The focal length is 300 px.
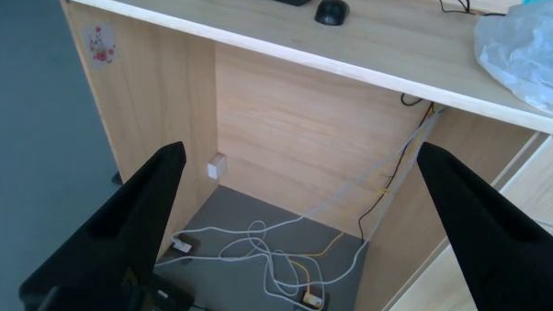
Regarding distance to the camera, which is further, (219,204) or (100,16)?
(219,204)

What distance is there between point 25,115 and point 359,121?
174.7 cm

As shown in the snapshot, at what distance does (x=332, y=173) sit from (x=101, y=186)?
1.088 metres

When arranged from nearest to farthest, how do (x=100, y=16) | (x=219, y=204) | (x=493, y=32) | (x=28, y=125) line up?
(x=493, y=32) → (x=100, y=16) → (x=219, y=204) → (x=28, y=125)

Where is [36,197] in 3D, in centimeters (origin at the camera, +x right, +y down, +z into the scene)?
(-110.8, 19.6, 140.3)

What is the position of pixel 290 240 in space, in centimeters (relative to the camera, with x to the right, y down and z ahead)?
(6.2, 36.1, 126.2)

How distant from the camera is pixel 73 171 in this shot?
1.487 metres

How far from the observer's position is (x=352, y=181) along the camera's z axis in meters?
1.118

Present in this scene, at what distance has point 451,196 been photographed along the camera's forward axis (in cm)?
10.4

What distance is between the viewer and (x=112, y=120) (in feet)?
2.305

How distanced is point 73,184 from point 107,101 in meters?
1.011

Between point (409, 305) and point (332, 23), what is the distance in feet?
2.058

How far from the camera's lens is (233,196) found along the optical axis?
1.394 metres

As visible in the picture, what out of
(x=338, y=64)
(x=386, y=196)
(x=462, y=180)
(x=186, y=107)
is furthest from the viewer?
(x=386, y=196)

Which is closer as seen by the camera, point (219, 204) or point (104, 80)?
point (104, 80)

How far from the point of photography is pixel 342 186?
115.2 cm

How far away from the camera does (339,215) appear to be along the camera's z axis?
126.0 centimetres

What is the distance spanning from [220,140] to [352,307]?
32.11 inches

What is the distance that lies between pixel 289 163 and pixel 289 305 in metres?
0.527

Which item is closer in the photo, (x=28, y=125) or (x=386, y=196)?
(x=386, y=196)

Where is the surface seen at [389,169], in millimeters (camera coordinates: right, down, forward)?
(388, 49, 1027)

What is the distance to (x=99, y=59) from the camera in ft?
2.016

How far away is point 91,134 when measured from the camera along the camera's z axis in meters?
1.640
